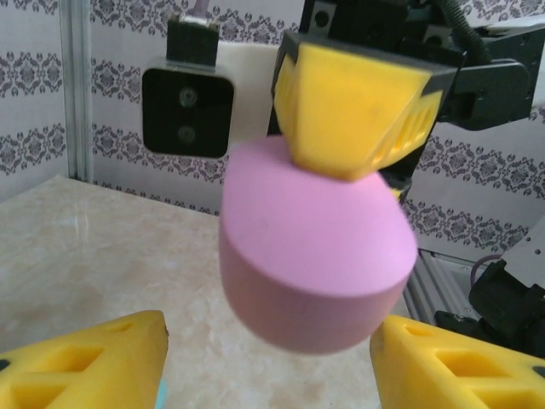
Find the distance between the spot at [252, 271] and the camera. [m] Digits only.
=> 0.055
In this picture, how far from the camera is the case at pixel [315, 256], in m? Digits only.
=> 0.057
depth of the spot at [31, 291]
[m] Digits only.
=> 0.410
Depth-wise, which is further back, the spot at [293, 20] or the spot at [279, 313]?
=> spot at [293, 20]
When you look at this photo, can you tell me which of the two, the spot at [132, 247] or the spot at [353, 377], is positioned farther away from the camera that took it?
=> spot at [132, 247]
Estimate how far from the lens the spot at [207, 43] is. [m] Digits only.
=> 0.148
